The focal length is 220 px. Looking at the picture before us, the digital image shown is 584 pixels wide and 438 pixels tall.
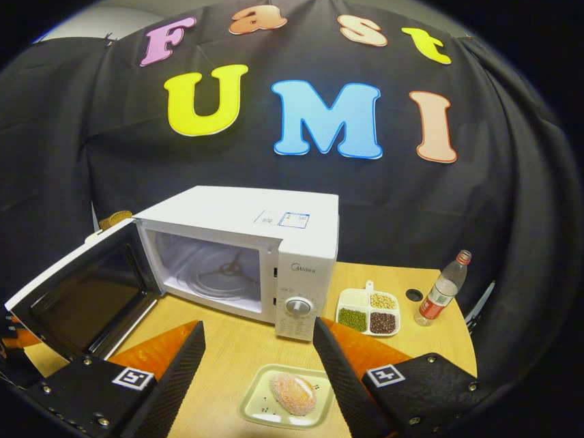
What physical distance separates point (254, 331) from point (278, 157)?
550 millimetres

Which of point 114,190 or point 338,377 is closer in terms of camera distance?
point 338,377

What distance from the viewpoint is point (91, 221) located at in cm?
63.9

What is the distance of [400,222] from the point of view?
664 mm

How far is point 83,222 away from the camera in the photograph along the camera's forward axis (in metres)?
0.607

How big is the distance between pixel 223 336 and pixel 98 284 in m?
0.273

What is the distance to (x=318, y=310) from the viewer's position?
309mm

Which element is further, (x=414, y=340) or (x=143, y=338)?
(x=414, y=340)

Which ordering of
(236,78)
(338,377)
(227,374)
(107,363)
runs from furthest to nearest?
(236,78)
(227,374)
(338,377)
(107,363)

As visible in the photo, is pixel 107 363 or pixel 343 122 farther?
pixel 343 122

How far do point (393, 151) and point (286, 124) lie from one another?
0.343 m

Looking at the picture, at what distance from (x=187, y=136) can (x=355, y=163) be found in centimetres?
56.5

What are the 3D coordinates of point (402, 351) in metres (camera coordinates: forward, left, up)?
(0.332, -0.248, -0.300)

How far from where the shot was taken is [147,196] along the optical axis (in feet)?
2.436

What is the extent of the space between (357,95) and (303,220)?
0.507m

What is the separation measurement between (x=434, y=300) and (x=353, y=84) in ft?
2.299

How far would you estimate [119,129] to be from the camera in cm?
62.4

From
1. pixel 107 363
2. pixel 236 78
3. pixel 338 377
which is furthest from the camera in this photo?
pixel 236 78

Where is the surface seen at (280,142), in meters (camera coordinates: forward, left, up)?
(0.639, 0.030, 0.270)

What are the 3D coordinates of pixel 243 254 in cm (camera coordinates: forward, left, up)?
(57.4, 12.9, -10.8)

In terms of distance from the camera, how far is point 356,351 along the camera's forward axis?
0.311ft

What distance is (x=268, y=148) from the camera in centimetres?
64.8

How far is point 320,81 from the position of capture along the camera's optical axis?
55.8cm
